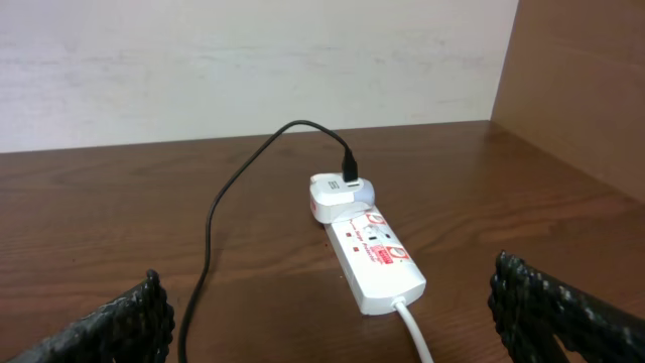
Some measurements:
Pixel column 427, row 343 and pixel column 541, row 164 differ in depth, and the closer of them is pixel column 427, row 343.
The distance from the camera to pixel column 551, row 68 is fifty-six centimetres.
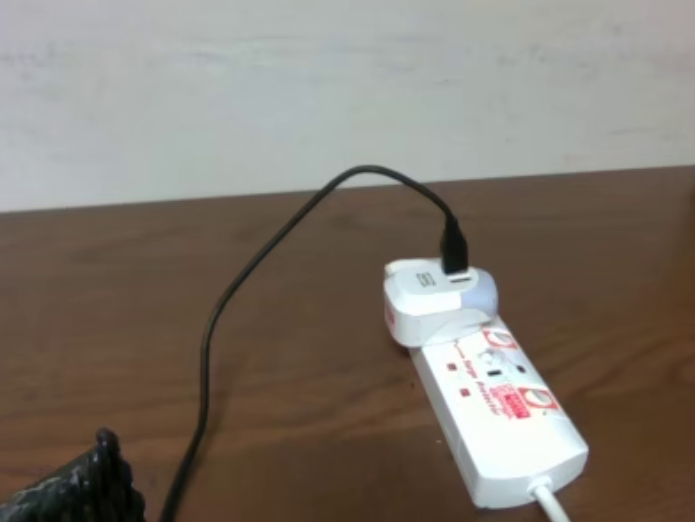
Pixel column 523, row 402 and pixel column 585, row 267 differ in depth, and the closer of them is pixel column 523, row 402.
The distance from the camera to pixel column 57, row 347 is forty centimetres.
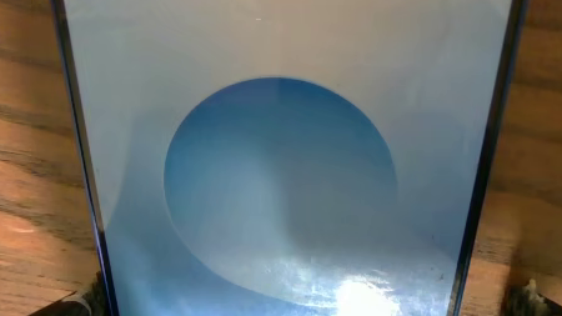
The distance from the camera to pixel column 451, row 30 is seven centimetres.
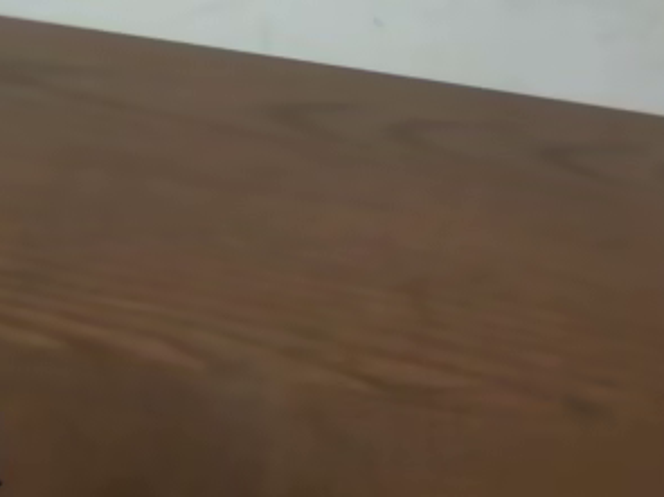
The distance from the camera to pixel column 446, row 149 is fifty-one centimetres.
